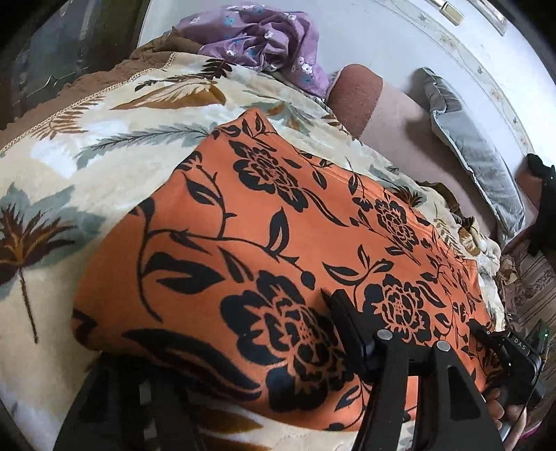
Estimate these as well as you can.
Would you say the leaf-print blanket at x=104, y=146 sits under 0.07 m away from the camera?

No

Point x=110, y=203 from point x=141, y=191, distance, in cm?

I'd say 2.6 cm.

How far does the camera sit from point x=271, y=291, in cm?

Around 10.7 cm.

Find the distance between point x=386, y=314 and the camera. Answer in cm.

Point x=386, y=314 sits about 13.4 cm away.

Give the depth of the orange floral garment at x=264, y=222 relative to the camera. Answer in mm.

That's 131 mm.

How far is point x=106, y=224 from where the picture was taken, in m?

I'd say 0.104 m.

